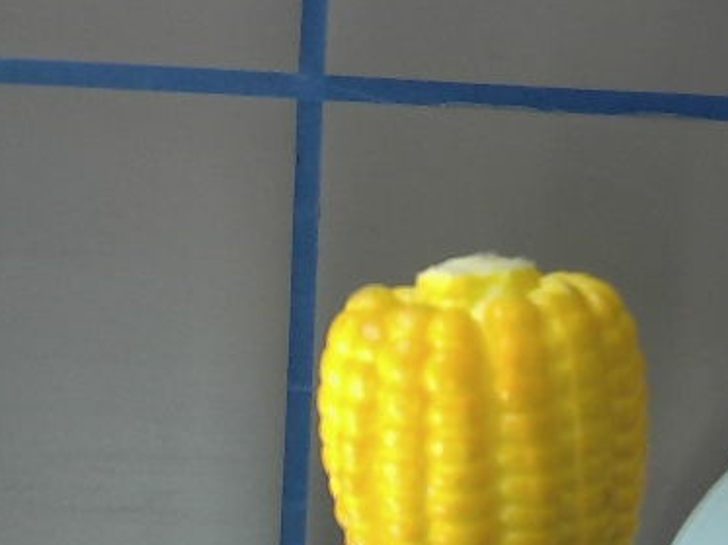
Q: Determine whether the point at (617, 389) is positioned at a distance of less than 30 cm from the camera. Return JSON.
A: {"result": true}
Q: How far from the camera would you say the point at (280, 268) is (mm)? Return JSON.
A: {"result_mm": 352}
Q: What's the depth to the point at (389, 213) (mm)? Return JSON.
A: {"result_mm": 351}
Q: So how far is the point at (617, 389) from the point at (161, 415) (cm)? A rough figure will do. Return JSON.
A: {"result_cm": 26}
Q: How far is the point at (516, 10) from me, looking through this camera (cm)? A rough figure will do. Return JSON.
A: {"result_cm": 35}
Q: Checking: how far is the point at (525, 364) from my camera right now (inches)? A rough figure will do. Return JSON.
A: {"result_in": 5}
